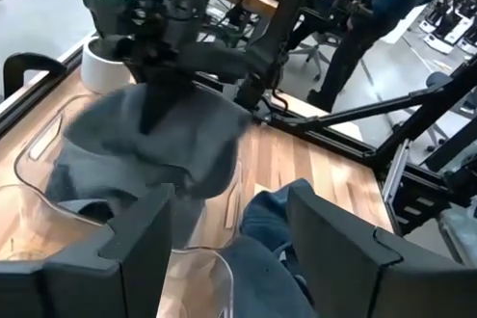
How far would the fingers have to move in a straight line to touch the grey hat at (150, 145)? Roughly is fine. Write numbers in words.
twenty-seven centimetres
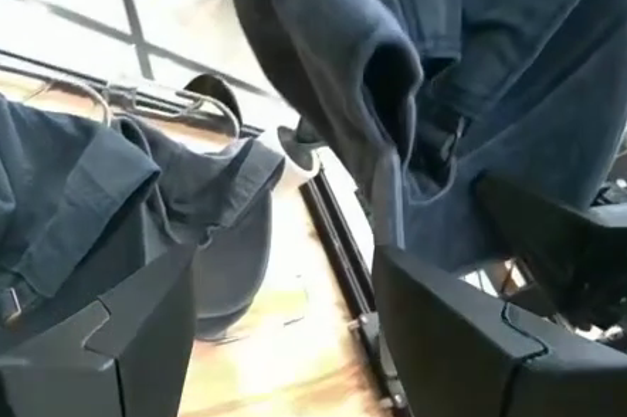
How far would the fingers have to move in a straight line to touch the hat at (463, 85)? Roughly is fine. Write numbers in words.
fifteen centimetres
